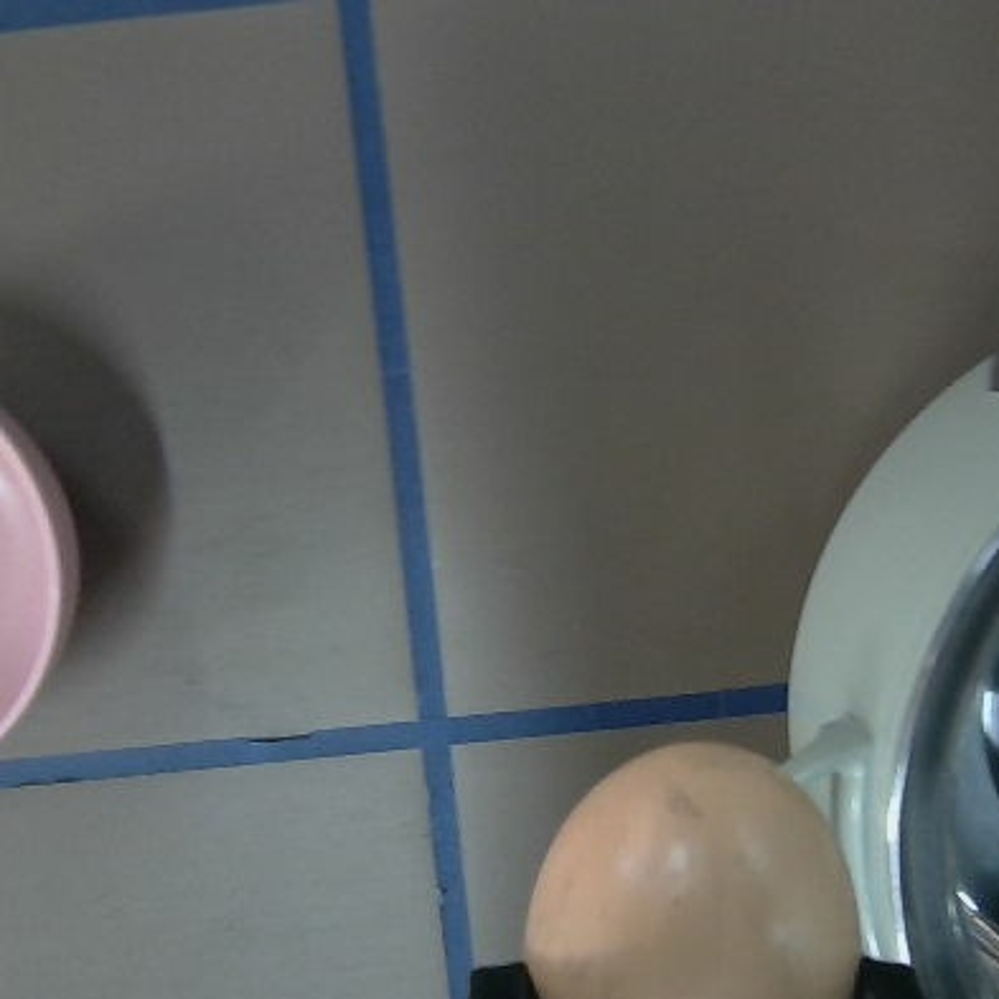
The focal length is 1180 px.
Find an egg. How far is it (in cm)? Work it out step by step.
Position in the image: (695, 929)
Opposite edges: (536, 991), (857, 924)
Apparent size = √((857 - 536)² + (991 - 924)²) = 328 px
Physical size ≈ 4.3 cm
Distance from the camera = focal length · physical size / apparent size = 1180 · 4.3 / 328 = 15.5 cm
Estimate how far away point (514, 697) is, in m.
0.397
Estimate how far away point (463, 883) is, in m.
0.410
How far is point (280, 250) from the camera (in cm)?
36.7
